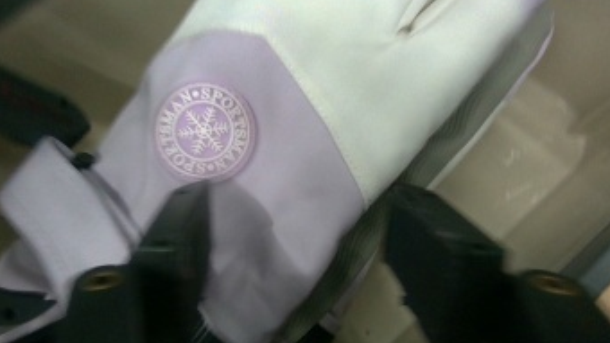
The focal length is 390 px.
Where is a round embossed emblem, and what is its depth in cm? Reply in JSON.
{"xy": [205, 119], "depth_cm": 11.5}
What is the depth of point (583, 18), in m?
0.147
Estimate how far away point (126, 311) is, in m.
0.059
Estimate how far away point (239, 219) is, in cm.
11.4
